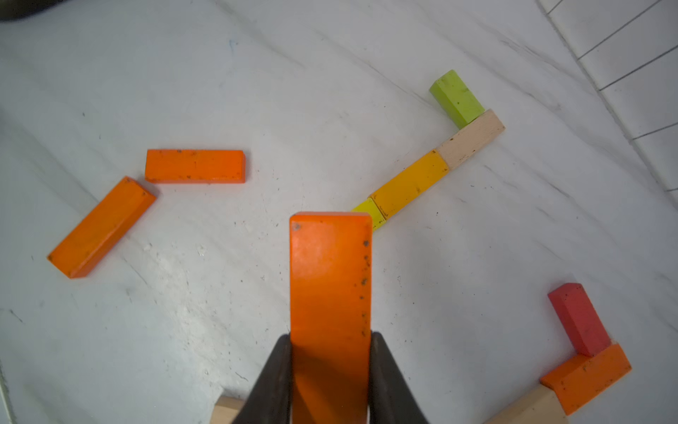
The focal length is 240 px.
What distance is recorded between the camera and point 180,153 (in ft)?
0.749

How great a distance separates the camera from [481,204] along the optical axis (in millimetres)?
268

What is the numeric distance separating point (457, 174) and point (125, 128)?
1.169 feet

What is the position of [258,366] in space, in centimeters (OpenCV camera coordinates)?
(-6.5, 13.1, 21.5)

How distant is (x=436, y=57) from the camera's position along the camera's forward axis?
11.69 inches

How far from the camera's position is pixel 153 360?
0.207m

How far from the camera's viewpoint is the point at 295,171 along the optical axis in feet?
0.825

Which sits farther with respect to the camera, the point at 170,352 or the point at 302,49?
the point at 302,49

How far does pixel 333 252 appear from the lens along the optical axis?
80 mm

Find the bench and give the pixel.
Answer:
(165, 80)

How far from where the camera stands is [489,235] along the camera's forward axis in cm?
26.3

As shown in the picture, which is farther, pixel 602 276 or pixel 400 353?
pixel 602 276

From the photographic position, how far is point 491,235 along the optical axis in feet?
0.863

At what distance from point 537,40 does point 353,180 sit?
0.318m

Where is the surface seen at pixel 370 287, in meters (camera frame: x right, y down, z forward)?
(0.014, 0.024, 0.081)

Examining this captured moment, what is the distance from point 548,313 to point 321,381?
29.8cm

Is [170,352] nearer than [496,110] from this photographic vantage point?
Yes

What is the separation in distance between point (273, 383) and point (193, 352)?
19.1 cm
